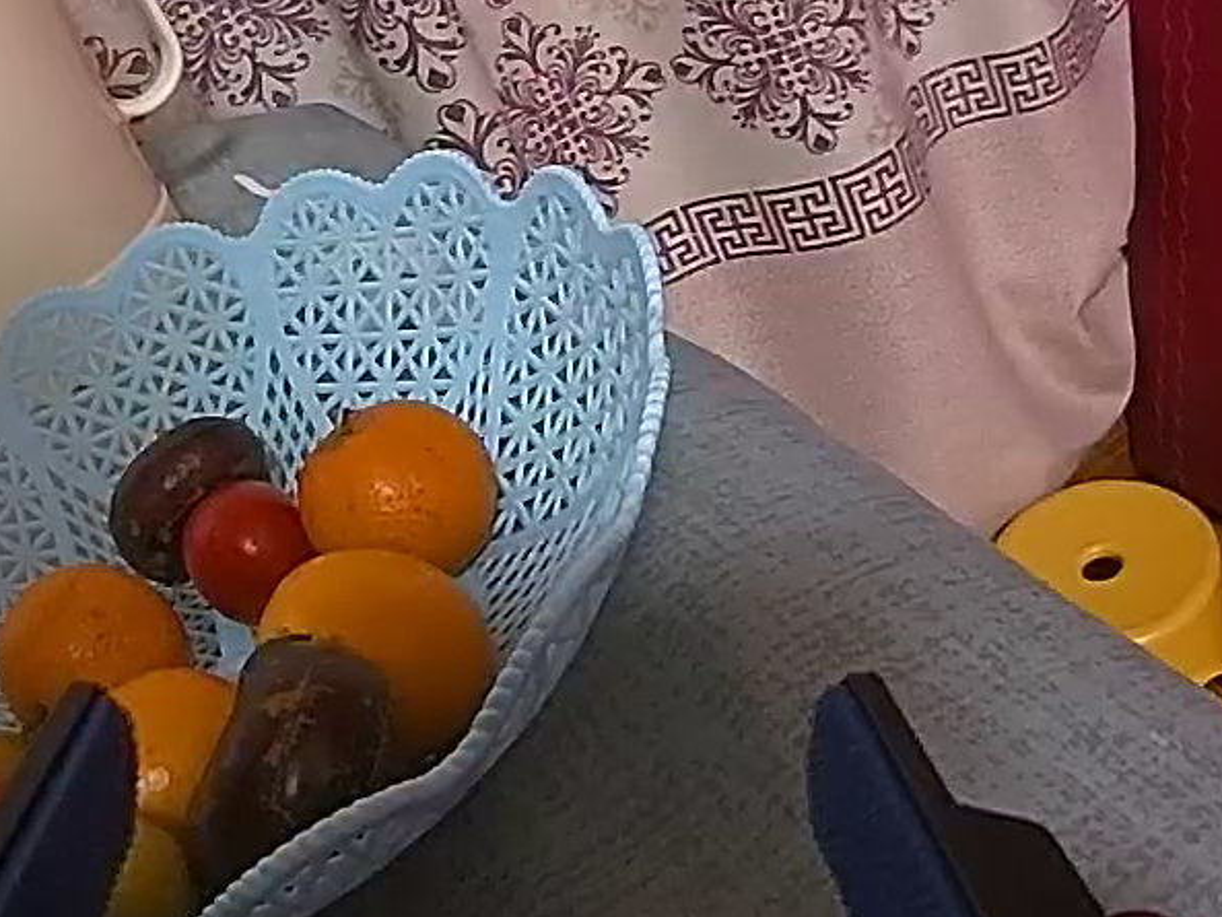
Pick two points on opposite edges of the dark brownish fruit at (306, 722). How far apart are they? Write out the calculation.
Physical size ≈ 3.0 cm
Opposite edges: (199, 792), (380, 676)
Size in pixels = √((380 - 199)² + (792 - 676)²) = 215 px
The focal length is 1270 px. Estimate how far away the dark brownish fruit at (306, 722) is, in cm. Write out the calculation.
Distance from the camera = focal length × physical size / size in pixels = 1270 × 3.0 / 215 = 17.7 cm
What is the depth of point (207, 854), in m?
0.17
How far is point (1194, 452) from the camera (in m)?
1.02
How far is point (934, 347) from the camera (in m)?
0.90
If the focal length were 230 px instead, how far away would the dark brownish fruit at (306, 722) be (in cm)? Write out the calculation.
Distance from the camera = focal length × physical size / size in pixels = 230 × 3.0 / 215 = 3.2 cm
